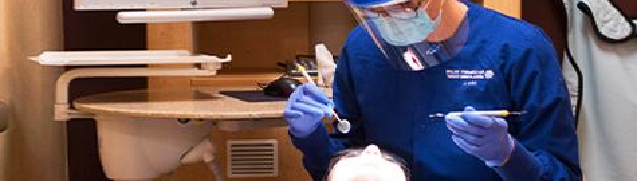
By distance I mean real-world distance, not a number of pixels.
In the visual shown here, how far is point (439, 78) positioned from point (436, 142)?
0.37 ft

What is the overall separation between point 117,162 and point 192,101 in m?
0.21

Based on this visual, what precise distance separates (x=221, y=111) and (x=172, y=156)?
0.30 metres

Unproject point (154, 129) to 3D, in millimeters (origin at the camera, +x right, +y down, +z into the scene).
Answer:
(-357, 85, 3256)

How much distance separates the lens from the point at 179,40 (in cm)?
365

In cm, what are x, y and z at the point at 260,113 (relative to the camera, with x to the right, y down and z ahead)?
(-12, 5, 305)

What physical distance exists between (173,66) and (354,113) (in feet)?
3.32

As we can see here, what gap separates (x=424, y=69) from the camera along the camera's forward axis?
2.59m

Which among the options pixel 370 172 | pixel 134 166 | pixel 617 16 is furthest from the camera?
pixel 617 16

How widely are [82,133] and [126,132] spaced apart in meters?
0.75

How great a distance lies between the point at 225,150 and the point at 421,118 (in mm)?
1152

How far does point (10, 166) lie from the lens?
11.1 feet

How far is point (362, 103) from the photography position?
2707mm

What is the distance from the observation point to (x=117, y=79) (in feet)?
13.3

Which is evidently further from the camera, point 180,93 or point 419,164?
point 180,93

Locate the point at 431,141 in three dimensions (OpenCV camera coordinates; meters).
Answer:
(0.20, 0.09, 2.59)

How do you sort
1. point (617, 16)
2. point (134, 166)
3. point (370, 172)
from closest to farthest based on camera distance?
point (370, 172) → point (134, 166) → point (617, 16)

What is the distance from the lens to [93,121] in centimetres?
394

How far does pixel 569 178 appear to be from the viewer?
2.52 metres

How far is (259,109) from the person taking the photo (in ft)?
10.1

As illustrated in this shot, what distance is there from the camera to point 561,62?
4.24 metres

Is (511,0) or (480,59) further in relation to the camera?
(511,0)
